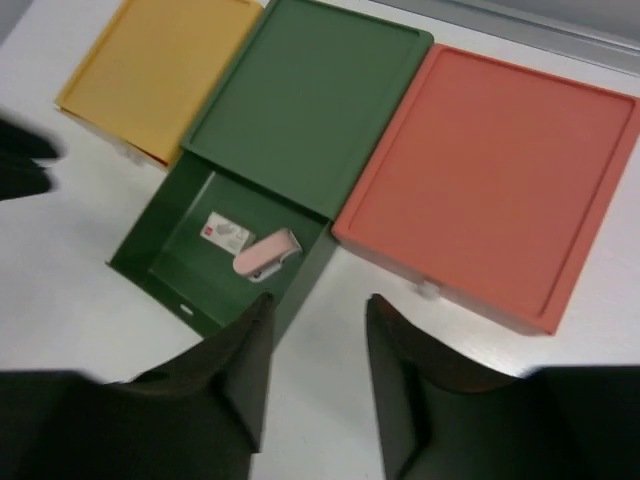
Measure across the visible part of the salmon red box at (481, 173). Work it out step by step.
Physical span ≈ 18.0 cm
Edge pixels: (385, 133), (600, 224)
Span in pixels = √((600 - 385)² + (224 - 133)²) = 233 px
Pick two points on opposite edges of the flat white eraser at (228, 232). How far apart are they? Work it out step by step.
Physical span ≈ 3.0 cm
Edge pixels: (220, 246), (234, 223)
Span in pixels = √((234 - 220)² + (246 - 223)²) = 27 px
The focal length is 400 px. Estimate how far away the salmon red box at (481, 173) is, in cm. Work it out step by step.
Distance from the camera = focal length × physical span / span in pixels = 400 × 18.0 / 233 = 30.9 cm
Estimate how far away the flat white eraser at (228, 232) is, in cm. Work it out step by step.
Distance from the camera = focal length × physical span / span in pixels = 400 × 3.0 / 27 = 44.4 cm
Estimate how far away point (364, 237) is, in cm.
32.6
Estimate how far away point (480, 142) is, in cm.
32.4
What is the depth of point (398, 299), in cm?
38.0
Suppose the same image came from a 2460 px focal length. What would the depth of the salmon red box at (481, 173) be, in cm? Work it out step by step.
Distance from the camera = focal length × physical span / span in pixels = 2460 × 18.0 / 233 = 190.0 cm
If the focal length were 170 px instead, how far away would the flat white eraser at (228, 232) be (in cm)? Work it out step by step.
Distance from the camera = focal length × physical span / span in pixels = 170 × 3.0 / 27 = 18.9 cm
